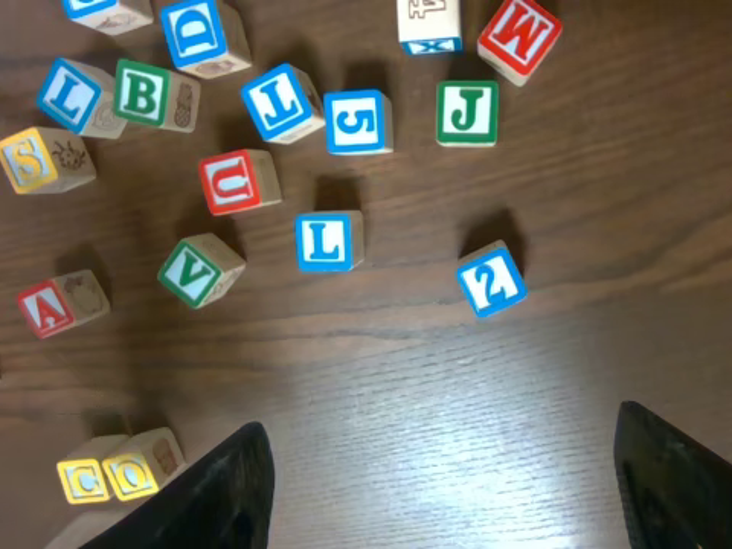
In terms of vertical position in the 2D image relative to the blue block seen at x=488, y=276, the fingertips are further down.
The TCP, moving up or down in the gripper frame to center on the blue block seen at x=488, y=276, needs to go 4 cm down.
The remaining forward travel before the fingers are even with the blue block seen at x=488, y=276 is 16 cm.
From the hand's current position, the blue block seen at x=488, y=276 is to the right.
